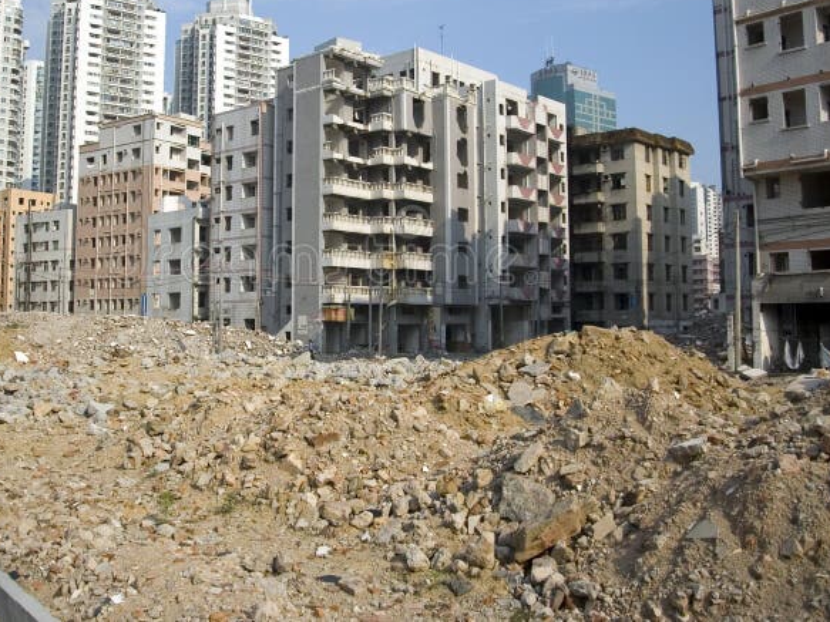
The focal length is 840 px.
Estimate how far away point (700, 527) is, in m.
9.234
